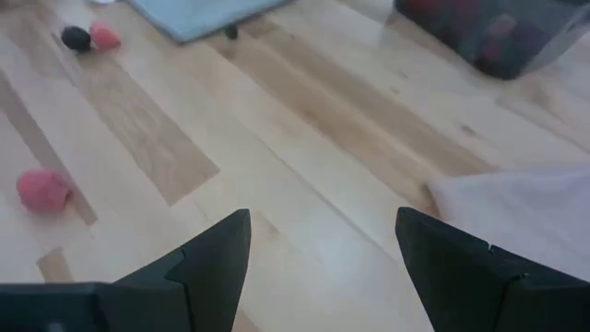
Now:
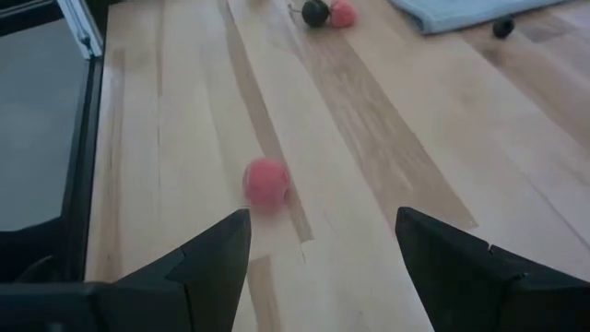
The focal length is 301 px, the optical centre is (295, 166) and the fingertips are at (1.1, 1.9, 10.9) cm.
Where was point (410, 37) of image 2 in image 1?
[168, 47]
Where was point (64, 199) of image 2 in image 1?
out of view
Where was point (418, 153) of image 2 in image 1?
[178, 134]
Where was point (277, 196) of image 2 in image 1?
[53, 198]
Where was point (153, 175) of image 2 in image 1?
out of view
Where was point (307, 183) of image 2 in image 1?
[88, 181]
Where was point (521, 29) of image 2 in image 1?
[244, 29]
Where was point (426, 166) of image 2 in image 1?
[184, 142]
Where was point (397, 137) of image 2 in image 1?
[161, 127]
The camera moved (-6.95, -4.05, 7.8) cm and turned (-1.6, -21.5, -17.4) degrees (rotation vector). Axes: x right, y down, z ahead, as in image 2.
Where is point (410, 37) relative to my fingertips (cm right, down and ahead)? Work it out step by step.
In image 1: (168, 47)
Lens distortion: small
Corrected for the turn = (168, 47) rotated by (1.6, 21.5, 17.4) degrees = (325, 30)
Disparity in x = 325 - 410 = -85 px
Pixels from centre = 325 - 295 = 30 px
Depth = (focal length × move right - pixels from centre × move ahead) / disparity = (301 × (-6.95) - 30 × 7.8) / (-85) = (-2091.95 - 234) / (-85) = -2325.95 / (-85) = 27.4 cm
Right of the camera = (x - centre x) × depth / focal length = (410 - 295) × 27.4 / 301 = 10.5 cm
Down from the camera = (y - centre y) × depth / focal length = (37 - 166) × 27.4 / 301 = -11.7 cm
Offset = (right, down, depth) - fingertips = (10.5, -11.7, 27.4) - (1.1, 1.9, 10.9) = (9.4, -13.6, 16.5) cm
Would the fingertips close on that exact spot? no
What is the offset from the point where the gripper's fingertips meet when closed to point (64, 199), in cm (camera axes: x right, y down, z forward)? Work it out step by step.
In image 1: out of view, so can't triangulate
Depth by eye ≈ 21.6 cm
Right of the camera ≈ -16.8 cm
Down from the camera ≈ 2.4 cm
Offset = (right, down, depth) - fingertips = (-16.8, 2.4, 21.6) - (1.1, 1.9, 10.9) = (-17.9, 0.5, 10.7) cm
Would the fingertips close on that exact spot? no
